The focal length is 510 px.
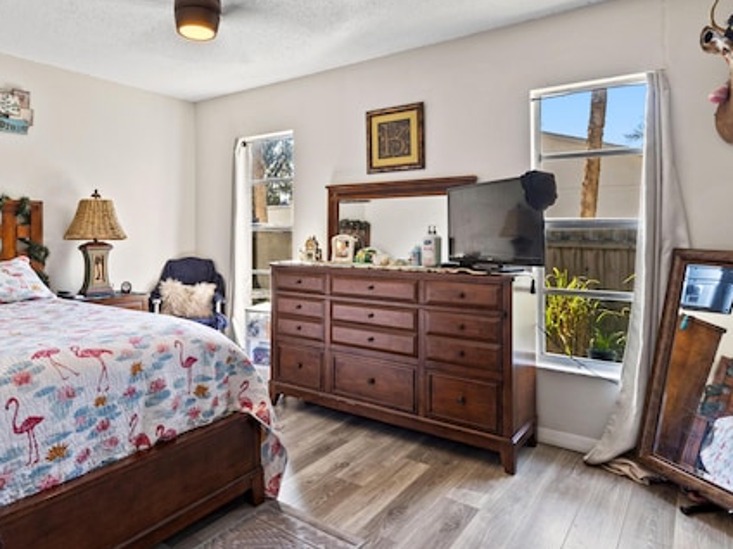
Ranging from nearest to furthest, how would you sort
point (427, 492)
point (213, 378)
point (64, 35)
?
1. point (213, 378)
2. point (427, 492)
3. point (64, 35)

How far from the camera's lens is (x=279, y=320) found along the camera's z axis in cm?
353

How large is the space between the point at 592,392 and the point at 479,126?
1.70 meters

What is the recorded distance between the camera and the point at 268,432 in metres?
2.34

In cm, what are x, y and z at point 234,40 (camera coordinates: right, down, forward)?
(-87, -154, 319)

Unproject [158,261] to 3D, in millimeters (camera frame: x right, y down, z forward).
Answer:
(-1922, -121, 4476)

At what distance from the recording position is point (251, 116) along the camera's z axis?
14.2ft

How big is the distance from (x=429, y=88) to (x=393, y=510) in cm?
258

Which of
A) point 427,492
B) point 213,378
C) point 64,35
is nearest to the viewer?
point 213,378

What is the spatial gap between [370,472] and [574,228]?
182 cm

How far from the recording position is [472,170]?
332cm

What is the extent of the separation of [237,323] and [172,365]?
260 centimetres

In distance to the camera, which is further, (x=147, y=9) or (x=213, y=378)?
(x=147, y=9)

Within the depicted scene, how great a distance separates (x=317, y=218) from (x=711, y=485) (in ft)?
9.22

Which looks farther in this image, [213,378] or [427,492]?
[427,492]

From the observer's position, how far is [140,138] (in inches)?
167

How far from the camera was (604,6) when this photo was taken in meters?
2.90

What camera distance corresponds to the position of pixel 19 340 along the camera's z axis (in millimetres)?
1797

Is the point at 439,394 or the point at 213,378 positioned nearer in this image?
the point at 213,378

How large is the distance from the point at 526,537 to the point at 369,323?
1.37 metres

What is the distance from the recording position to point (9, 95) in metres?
3.30

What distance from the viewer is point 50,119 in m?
3.58

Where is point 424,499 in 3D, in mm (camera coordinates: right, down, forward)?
(254, 1040, 2451)
